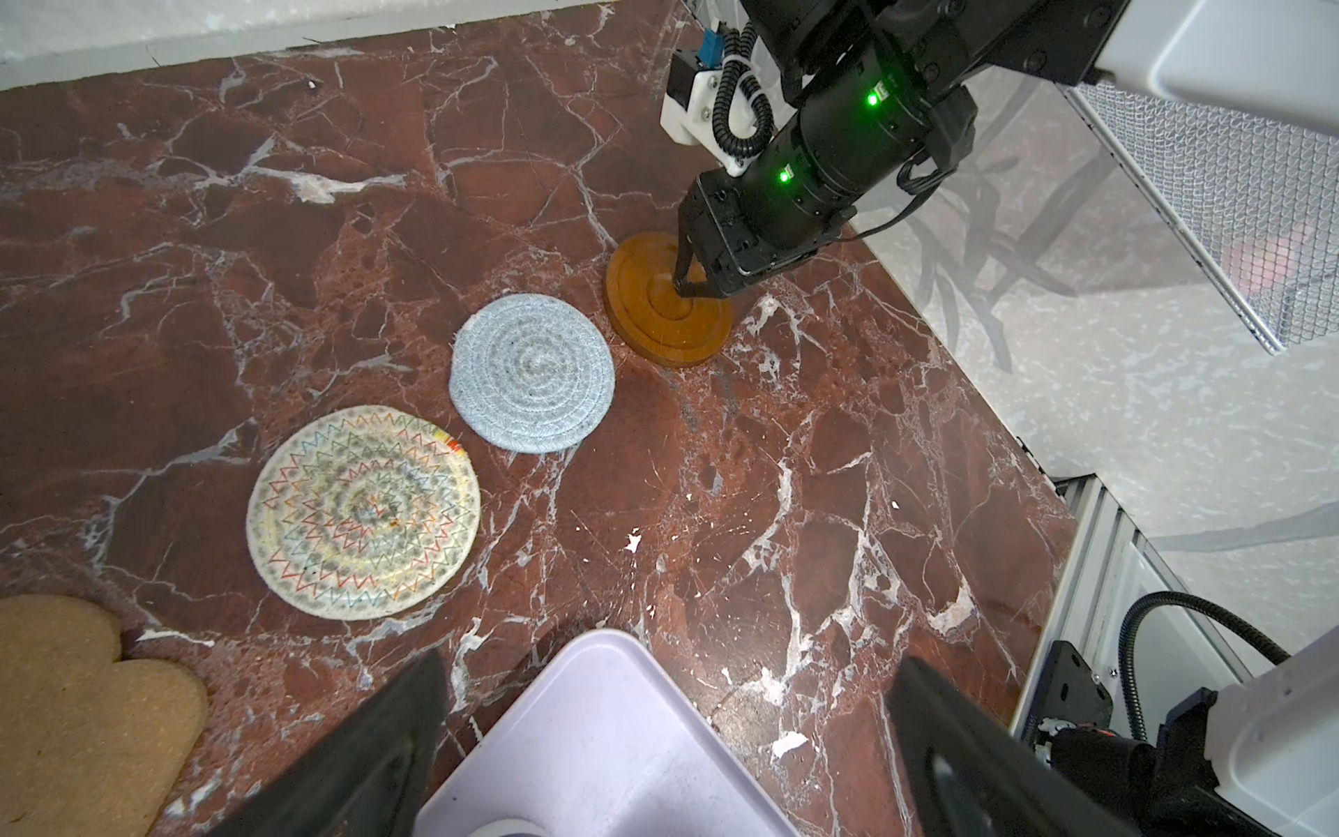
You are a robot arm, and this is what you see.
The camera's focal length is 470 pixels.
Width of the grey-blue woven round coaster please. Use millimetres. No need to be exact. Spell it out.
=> one hundred four millimetres
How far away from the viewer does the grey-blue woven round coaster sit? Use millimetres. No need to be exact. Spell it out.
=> three hundred twelve millimetres
